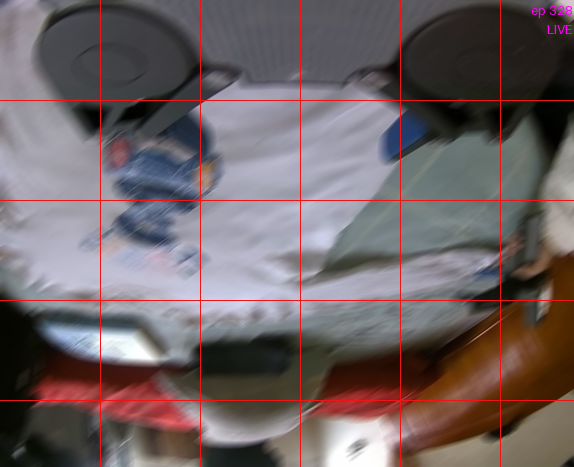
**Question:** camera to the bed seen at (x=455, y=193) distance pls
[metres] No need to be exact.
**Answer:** 0.29 m.

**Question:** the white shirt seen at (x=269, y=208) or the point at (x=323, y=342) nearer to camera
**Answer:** The white shirt seen at (x=269, y=208).

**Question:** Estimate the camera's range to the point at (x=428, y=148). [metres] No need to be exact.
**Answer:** 0.24 m.

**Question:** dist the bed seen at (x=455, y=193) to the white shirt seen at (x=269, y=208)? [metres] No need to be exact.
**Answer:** 0.23 m.

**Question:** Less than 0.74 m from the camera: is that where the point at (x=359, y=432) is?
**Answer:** Nope.

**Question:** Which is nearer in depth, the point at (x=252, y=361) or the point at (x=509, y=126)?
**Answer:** The point at (x=509, y=126).

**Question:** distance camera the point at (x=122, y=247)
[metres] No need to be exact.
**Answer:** 0.25 m.

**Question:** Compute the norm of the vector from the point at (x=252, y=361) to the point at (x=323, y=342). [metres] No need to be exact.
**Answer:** 0.18 m.

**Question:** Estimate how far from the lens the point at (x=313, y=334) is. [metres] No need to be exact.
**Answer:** 0.54 m.

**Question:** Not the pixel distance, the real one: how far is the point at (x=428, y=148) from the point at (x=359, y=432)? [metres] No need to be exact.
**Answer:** 2.16 m.

